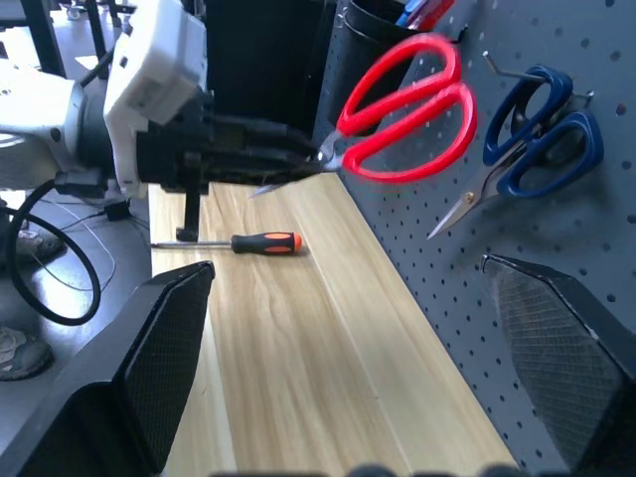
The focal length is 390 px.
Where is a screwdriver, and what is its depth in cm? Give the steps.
Position in the image: (270, 242)
Opposite edges: (155, 243), (302, 243)
Span in pixels = 302 - 155 = 147 px
Actual span ≈ 16.9 cm
Distance = focal length * actual span / span in pixels = 390 * 16.9 / 147 = 44.8 cm
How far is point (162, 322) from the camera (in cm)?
7.3
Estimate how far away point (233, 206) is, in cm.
52.4
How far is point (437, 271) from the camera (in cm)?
41.1
